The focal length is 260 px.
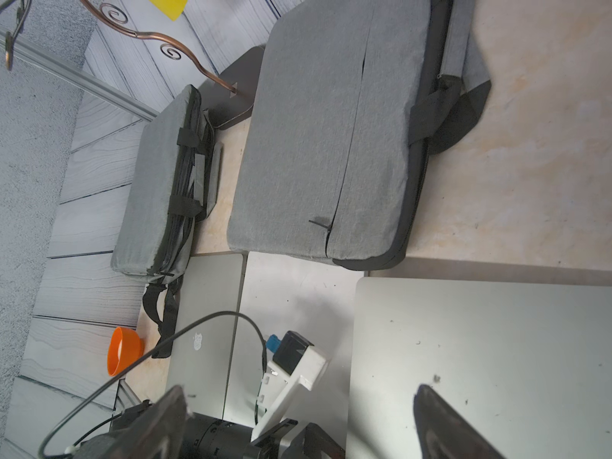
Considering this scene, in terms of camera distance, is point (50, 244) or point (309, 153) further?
point (50, 244)

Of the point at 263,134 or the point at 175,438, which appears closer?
the point at 175,438

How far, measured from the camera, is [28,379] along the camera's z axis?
57.1 cm

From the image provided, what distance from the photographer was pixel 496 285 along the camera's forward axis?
0.673 feet

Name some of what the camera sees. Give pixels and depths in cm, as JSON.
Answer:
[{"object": "lid", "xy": [514, 358], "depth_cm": 18.9}]

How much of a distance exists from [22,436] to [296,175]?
86.0 cm

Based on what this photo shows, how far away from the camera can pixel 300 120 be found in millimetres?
341

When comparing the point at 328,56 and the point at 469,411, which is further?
the point at 328,56

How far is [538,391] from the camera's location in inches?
6.96

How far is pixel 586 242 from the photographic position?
179mm

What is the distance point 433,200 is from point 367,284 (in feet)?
0.334

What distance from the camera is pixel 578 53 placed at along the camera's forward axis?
0.206 m

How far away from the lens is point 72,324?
62.3 centimetres

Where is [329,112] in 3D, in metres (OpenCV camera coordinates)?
(0.027, -0.128, 0.308)

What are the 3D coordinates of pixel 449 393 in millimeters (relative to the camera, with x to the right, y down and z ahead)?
(117, 125, 209)

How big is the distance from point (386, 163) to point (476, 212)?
0.085 metres

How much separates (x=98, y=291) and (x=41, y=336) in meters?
0.138

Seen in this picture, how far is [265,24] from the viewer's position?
18.72 inches
